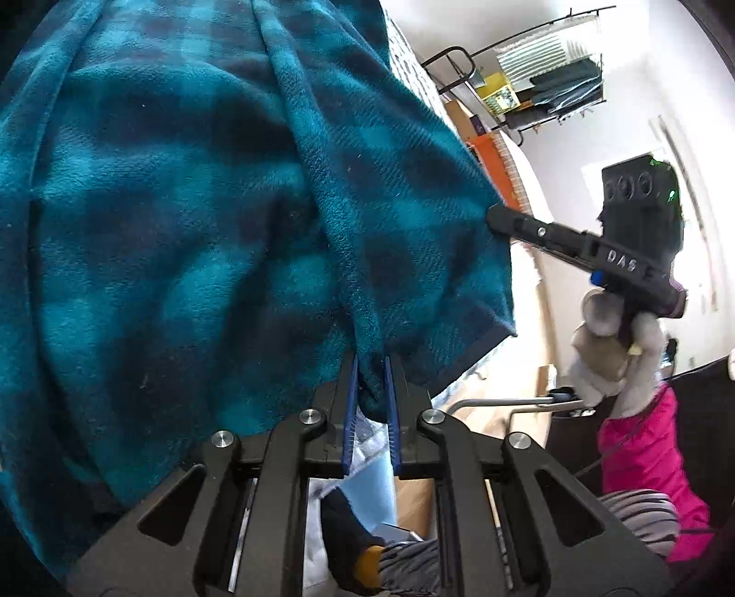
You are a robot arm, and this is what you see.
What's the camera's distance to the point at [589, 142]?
~225.0 cm
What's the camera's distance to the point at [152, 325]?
~8.4 cm
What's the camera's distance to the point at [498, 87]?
~169.9 cm
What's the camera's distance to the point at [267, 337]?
~11.5 cm
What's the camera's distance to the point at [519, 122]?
~212.7 cm
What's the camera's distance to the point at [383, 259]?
~14.2 cm
